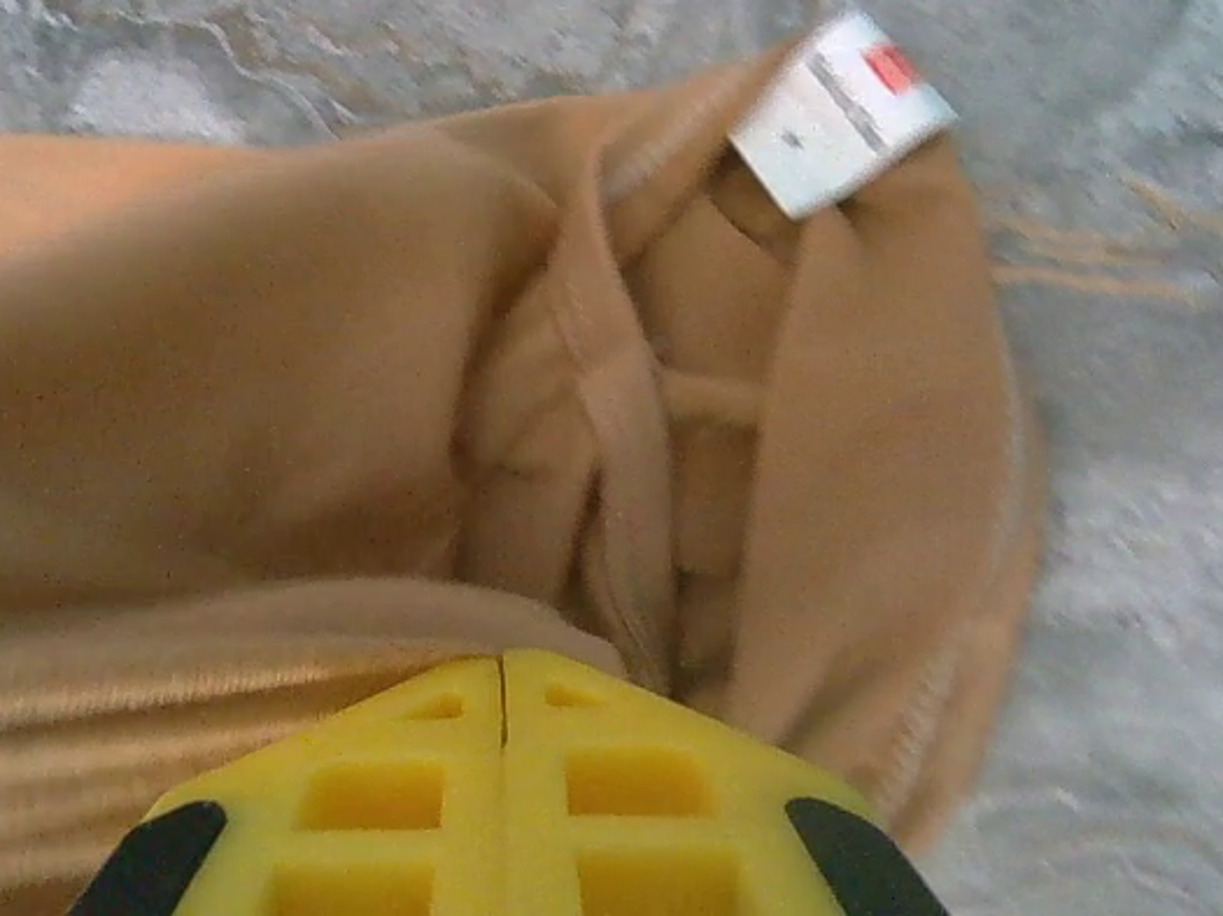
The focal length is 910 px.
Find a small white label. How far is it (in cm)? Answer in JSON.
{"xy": [837, 115], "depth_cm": 15.3}
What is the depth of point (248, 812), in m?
0.063
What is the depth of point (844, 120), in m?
0.152
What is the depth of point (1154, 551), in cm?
13.9
